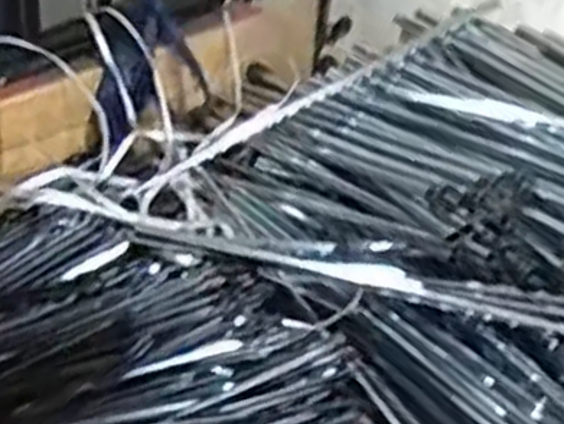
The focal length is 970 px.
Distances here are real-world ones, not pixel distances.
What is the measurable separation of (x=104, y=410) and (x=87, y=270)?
123 mm

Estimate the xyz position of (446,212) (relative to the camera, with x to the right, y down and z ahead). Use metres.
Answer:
(0.101, 0.000, 0.632)

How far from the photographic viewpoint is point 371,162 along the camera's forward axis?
0.822m

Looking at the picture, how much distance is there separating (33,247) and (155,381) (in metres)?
0.156

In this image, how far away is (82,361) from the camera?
1.939 ft

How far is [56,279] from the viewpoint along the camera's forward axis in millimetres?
655

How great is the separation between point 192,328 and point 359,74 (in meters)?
0.296

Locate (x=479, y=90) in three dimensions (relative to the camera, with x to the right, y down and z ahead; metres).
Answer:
(0.166, -0.105, 0.864)

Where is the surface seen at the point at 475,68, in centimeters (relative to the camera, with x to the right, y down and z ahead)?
(16.3, -12.3, 86.3)

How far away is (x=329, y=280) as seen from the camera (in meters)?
0.690

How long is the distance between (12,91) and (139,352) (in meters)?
0.279

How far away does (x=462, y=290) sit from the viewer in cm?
66.9

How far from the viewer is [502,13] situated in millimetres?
887

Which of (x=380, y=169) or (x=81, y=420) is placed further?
(x=380, y=169)

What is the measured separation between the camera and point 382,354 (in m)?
0.682

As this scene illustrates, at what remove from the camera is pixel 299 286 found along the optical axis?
2.276 feet

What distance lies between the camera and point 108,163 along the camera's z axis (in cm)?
75.5

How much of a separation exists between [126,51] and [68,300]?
0.271 meters

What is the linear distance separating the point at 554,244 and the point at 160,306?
0.249 m
